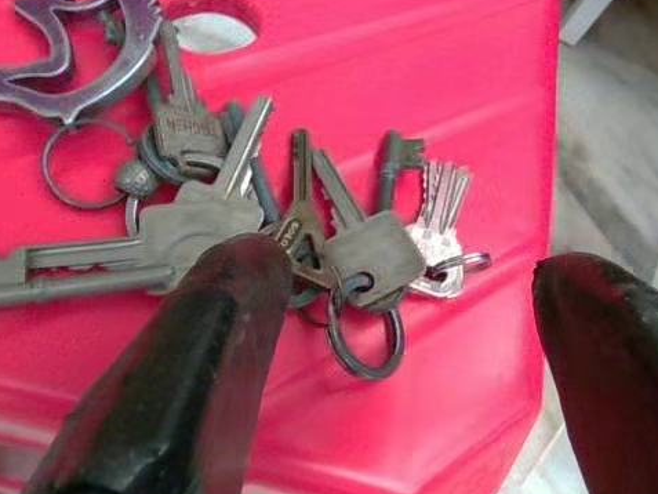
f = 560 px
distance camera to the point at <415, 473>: 12.8 centimetres.
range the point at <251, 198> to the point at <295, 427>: 5.5 centimetres.
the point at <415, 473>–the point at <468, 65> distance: 14.0 centimetres.
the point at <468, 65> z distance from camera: 19.7 centimetres.
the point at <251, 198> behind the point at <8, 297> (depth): 2.4 centimetres.
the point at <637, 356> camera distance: 6.5 centimetres.
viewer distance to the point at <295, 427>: 12.6 centimetres.
